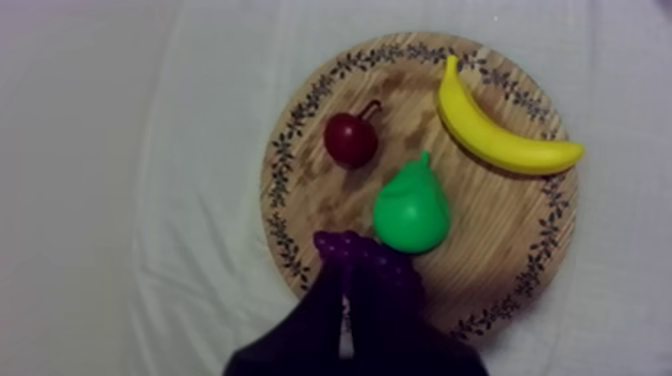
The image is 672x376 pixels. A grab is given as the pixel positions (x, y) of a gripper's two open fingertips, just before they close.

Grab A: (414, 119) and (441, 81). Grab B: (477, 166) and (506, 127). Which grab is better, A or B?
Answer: B

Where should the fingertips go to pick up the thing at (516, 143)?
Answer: [[466, 164], [502, 118]]

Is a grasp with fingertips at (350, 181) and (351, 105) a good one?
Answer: Yes

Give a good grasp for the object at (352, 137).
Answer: [[349, 102], [357, 184]]

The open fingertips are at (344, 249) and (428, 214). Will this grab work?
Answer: No

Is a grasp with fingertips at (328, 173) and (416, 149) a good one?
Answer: No

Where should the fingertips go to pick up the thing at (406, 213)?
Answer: [[367, 219], [453, 185]]

